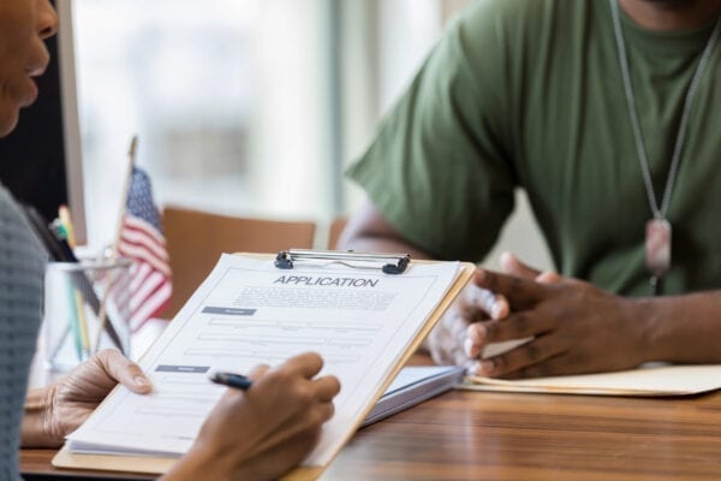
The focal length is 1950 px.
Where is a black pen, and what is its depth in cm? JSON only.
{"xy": [232, 380], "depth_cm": 141.6}
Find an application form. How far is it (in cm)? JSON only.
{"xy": [270, 334], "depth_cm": 157.2}
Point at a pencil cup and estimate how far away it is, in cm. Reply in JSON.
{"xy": [84, 312], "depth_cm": 187.1}
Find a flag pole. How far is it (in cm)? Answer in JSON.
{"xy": [115, 238], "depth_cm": 197.9}
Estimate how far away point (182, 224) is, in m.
2.477
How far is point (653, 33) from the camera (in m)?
2.222
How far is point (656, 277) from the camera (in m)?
2.193
